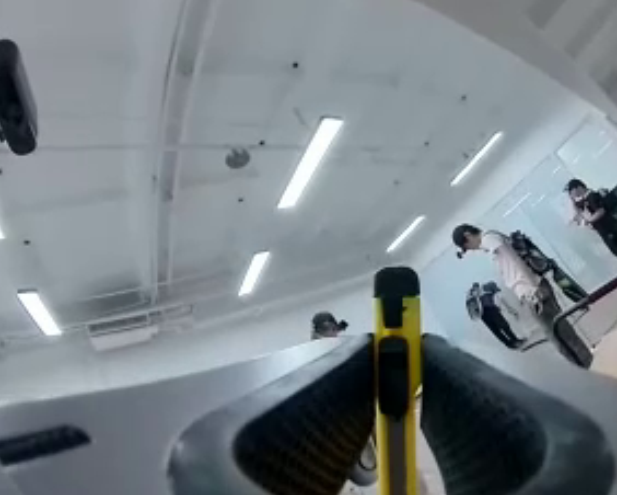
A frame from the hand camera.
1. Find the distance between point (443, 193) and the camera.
It's roughly 564 cm from the lens.
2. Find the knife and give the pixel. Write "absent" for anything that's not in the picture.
(397, 406)
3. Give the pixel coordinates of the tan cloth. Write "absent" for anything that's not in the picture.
absent
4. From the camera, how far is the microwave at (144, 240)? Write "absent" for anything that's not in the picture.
absent
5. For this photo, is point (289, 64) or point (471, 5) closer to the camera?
Point (471, 5) is nearer.
